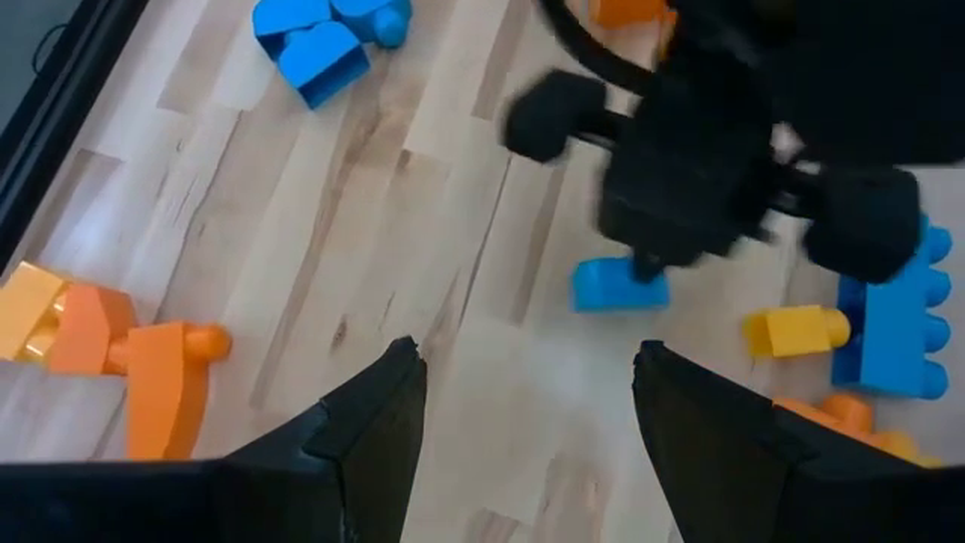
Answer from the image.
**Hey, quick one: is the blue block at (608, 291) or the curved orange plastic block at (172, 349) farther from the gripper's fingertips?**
curved orange plastic block

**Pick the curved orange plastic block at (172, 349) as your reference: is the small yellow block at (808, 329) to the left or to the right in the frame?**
right

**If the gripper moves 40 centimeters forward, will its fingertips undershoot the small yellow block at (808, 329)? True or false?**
false

